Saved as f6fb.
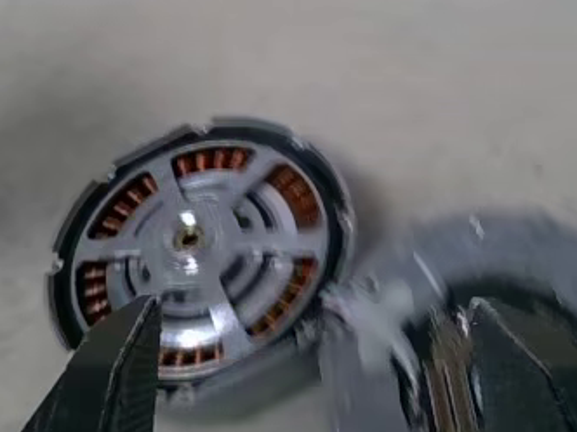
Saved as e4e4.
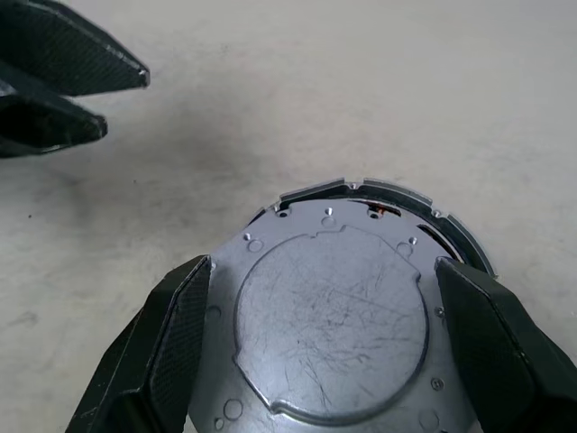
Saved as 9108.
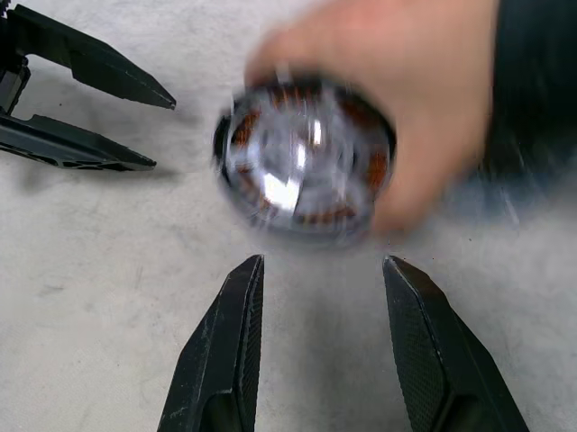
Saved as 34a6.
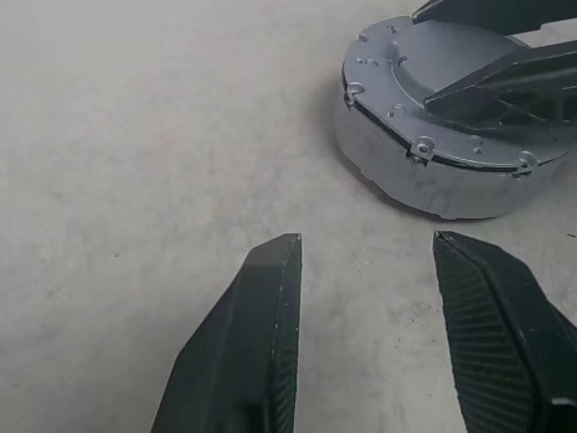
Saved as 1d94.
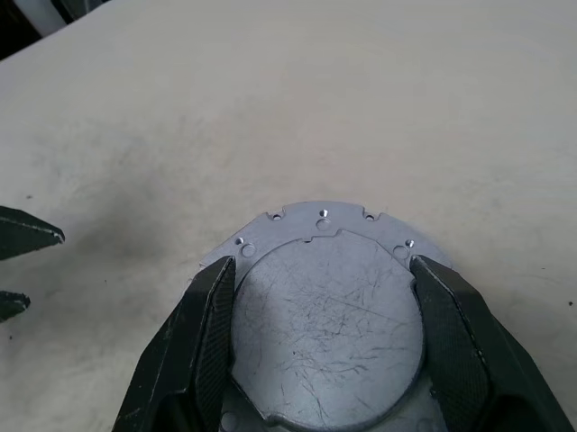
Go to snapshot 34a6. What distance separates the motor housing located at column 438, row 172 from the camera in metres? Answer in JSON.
{"estimate_m": 0.147}

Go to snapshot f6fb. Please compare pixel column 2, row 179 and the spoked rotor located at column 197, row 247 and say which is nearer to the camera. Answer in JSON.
{"estimate": "spoked rotor located at column 197, row 247"}

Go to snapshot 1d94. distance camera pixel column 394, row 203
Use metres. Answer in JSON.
{"estimate_m": 0.160}

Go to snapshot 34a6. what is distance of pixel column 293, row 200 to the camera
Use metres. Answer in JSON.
{"estimate_m": 0.166}

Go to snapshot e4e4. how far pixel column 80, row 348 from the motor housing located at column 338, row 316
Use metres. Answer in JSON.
{"estimate_m": 0.090}

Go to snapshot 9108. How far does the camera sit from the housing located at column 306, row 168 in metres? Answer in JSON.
{"estimate_m": 0.134}

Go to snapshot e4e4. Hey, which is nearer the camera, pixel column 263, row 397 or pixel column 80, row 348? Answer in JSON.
{"estimate": "pixel column 263, row 397"}

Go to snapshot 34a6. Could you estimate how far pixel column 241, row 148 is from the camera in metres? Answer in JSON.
{"estimate_m": 0.179}

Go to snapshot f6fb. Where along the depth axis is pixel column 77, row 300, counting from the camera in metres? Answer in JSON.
{"estimate_m": 0.181}

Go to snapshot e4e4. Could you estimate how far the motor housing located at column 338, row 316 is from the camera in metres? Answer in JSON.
{"estimate_m": 0.093}

